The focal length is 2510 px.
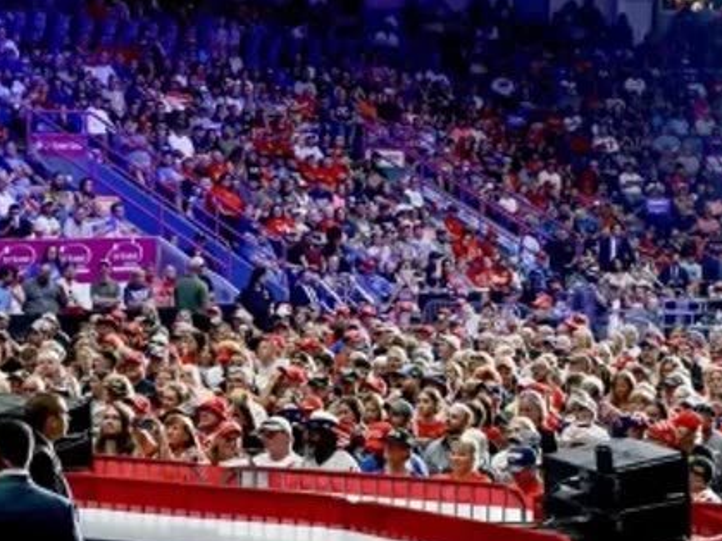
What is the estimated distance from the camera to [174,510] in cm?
1441

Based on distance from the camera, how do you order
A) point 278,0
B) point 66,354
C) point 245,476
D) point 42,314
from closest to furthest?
point 245,476, point 66,354, point 42,314, point 278,0

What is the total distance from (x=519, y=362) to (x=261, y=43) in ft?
65.1

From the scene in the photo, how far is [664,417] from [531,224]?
70.6 feet

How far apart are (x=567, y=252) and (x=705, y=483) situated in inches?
894

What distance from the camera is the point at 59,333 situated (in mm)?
22025

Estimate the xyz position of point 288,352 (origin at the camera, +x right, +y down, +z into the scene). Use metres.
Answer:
(-0.58, 0.66, 20.28)

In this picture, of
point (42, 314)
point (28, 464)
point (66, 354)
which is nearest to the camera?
point (28, 464)

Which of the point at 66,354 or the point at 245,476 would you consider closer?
the point at 245,476

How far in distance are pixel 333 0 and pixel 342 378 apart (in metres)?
27.1

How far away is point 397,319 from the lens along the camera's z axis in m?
28.6

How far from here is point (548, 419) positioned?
52.9ft

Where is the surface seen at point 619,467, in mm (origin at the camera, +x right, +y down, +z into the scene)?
(1174, 897, 11435)

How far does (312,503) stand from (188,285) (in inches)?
531

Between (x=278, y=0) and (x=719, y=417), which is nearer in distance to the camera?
(x=719, y=417)

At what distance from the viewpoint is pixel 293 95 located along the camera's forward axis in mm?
37758

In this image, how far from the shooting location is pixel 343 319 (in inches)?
934

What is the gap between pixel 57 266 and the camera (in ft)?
88.1

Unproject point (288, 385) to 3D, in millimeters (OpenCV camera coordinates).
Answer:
(-502, 795, 17403)

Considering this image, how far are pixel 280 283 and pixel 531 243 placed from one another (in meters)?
7.17

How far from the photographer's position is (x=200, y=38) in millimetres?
38268

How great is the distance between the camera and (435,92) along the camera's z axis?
4110cm
